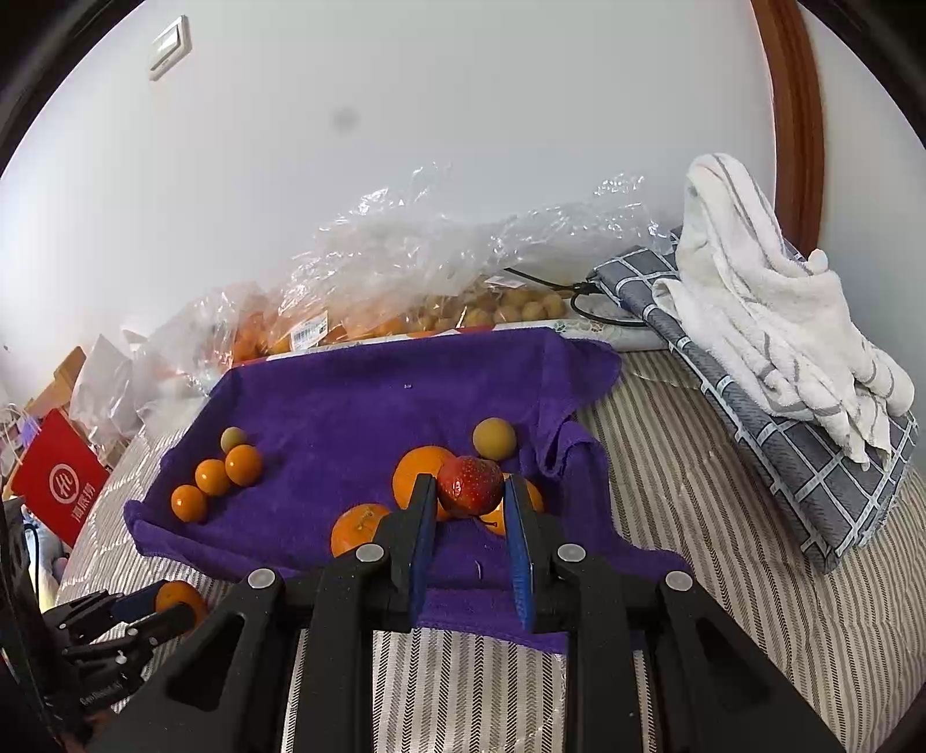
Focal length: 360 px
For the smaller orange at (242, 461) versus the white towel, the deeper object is the smaller orange.
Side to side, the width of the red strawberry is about 2.1 cm.
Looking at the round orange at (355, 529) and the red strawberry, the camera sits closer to the red strawberry.
